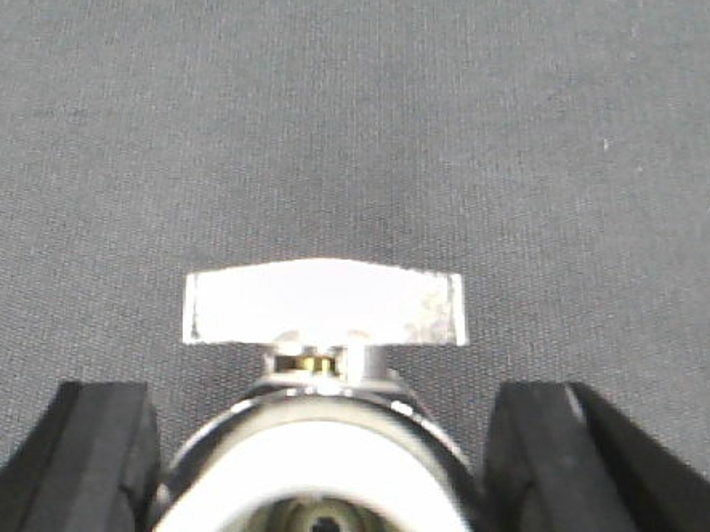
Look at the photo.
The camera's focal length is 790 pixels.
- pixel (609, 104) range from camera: 34.1 centimeters
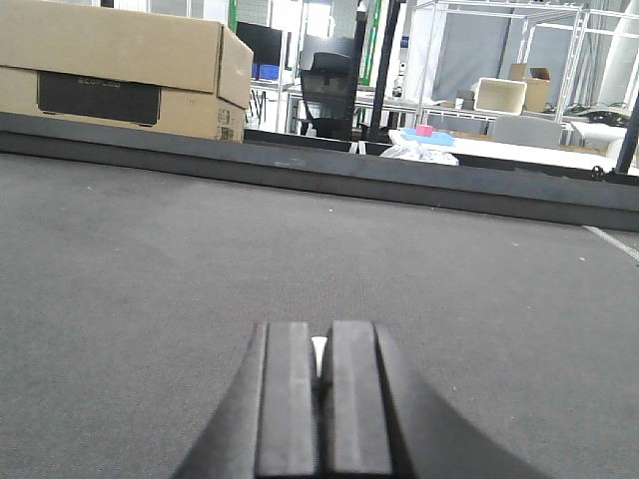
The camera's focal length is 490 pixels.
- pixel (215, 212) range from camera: 75.5 centimeters
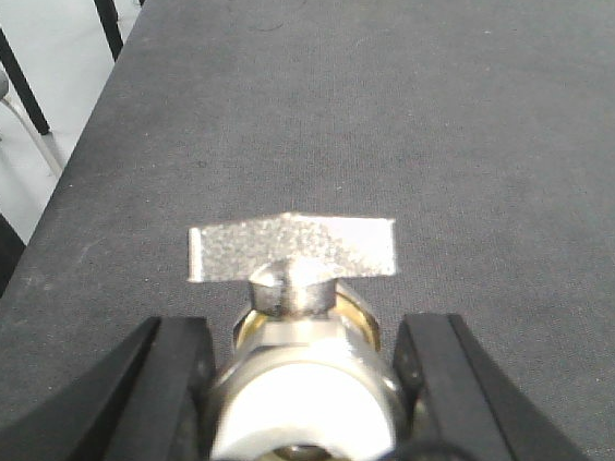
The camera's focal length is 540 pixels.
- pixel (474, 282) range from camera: 39.8 centimeters
